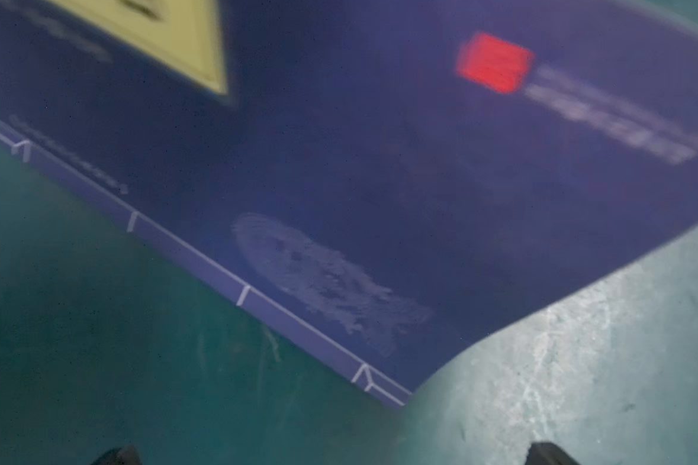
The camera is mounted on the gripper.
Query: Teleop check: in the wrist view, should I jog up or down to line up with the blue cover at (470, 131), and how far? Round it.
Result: Roughly 7 cm up.
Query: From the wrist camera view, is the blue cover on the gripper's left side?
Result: no
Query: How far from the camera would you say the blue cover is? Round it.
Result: About 6 cm from the camera.
